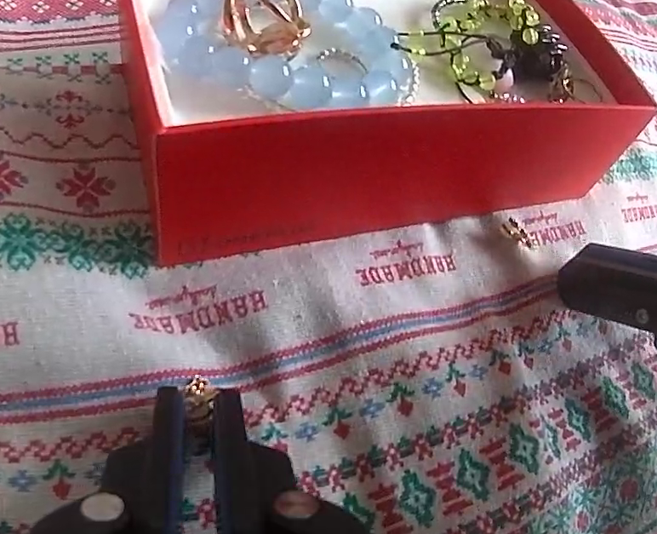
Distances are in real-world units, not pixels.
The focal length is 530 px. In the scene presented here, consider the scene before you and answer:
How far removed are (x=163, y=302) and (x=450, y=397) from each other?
89mm

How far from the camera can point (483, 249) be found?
0.182 m

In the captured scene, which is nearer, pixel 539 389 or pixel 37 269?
pixel 37 269

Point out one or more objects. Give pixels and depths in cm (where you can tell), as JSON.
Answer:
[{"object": "red box", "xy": [388, 172], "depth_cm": 13.9}, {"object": "small gold earring", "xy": [199, 391], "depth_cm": 12.7}, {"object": "blue bead bracelet", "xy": [287, 71]}]

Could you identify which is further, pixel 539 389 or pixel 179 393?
pixel 539 389

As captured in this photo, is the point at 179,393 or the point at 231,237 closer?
the point at 179,393

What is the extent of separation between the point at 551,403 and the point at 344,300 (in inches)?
3.15

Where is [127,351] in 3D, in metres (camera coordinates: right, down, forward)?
(-0.051, 0.022, 0.125)

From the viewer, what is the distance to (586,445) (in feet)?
0.509

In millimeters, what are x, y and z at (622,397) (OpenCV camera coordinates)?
(111, 45, 167)

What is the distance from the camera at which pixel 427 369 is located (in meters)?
0.153

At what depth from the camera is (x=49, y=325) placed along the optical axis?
118mm

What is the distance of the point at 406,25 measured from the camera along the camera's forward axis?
0.172 meters

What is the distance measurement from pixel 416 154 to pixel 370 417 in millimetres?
72

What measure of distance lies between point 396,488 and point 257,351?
0.055 m

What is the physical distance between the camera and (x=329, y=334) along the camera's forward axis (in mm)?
149

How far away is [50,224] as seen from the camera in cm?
13.2

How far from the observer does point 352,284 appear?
15.8 centimetres
